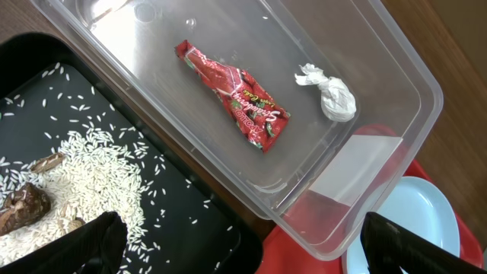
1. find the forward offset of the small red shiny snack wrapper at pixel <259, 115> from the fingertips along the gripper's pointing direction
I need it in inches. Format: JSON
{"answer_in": 6.8}
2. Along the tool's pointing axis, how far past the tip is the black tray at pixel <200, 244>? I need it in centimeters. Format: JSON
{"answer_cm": 10.5}
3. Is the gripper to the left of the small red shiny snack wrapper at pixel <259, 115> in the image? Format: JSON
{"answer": true}
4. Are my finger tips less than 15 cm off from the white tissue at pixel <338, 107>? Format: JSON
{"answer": false}
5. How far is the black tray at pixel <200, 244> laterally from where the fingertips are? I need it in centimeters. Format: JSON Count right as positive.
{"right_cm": -4.3}
